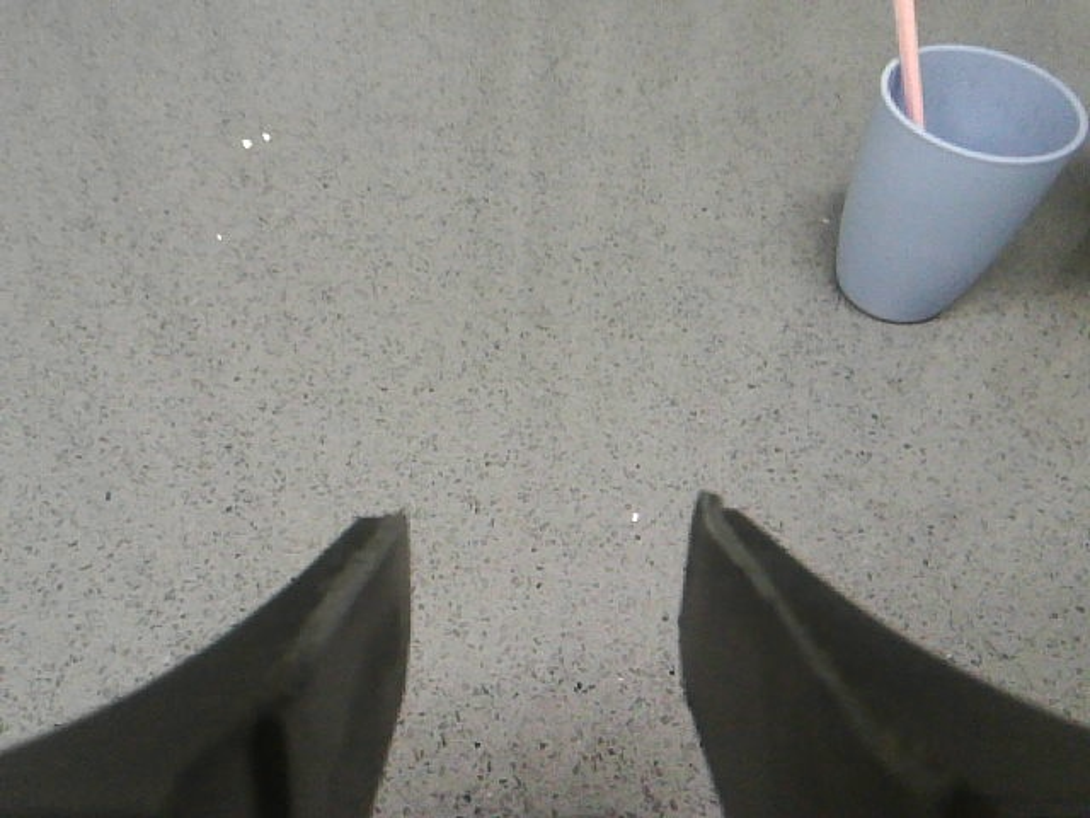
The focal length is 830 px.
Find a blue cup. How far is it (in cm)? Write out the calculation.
Location: (940, 195)
Edges: (869, 126), (1012, 234)
Apparent size = sqrt((1012 - 869)**2 + (234 - 126)**2) = 179 px
True size ~ 7.3 cm
Depth = focal length * true size / apparent size = 830 * 7.3 / 179 = 33.8 cm
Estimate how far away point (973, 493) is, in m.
0.34
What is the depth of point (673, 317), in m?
0.40
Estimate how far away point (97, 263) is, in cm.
41.3
